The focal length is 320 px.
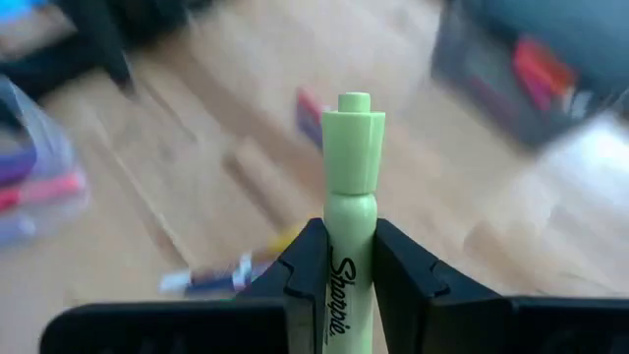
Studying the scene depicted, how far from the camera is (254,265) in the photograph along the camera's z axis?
31.3cm

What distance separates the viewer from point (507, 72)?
405mm

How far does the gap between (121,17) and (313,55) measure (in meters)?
0.257

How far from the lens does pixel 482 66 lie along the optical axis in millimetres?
399

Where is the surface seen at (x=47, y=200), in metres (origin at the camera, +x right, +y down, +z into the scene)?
(-0.290, 0.024, 0.333)

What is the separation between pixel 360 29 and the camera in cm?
44.0

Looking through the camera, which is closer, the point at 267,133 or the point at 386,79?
the point at 267,133

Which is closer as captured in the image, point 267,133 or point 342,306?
point 342,306

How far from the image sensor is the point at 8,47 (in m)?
0.427

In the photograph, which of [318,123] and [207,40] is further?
[207,40]

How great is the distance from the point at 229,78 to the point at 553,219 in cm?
41.0

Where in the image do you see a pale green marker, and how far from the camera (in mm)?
(352, 187), 93 mm

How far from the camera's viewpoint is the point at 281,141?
1.221 feet

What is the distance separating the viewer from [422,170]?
356 mm

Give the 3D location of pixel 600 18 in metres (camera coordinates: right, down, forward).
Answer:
(0.310, -0.177, 0.350)

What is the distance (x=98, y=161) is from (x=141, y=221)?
0.097m

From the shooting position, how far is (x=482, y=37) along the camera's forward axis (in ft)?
1.407

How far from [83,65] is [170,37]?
11.5 cm
